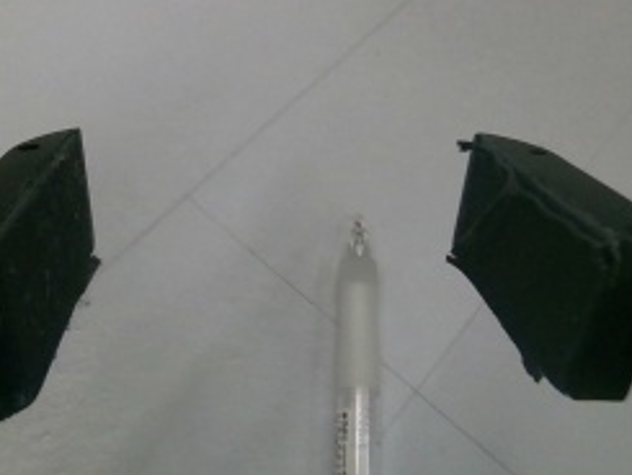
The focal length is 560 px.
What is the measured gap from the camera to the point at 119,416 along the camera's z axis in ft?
0.50

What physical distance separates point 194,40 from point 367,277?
0.379ft

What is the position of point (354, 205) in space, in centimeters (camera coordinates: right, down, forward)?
(1.2, -1.1, 18.9)

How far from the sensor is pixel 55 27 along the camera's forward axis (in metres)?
0.21

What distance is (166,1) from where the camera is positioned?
22.1cm

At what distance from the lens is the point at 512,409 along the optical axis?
0.17 meters

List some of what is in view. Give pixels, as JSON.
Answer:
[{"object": "clear pen", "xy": [357, 362]}]

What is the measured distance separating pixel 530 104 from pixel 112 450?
0.18 metres

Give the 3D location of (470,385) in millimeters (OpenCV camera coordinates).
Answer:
(43, 42, 168)

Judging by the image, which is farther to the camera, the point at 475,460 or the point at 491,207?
the point at 475,460

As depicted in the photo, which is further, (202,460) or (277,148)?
(277,148)

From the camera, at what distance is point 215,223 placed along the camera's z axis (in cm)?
18.1

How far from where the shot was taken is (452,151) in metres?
0.20

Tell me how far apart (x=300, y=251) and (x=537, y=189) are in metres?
0.10

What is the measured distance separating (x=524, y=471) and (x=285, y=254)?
0.292 feet

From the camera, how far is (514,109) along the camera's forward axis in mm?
213

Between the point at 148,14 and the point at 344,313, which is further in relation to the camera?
the point at 148,14

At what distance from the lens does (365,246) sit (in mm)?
183
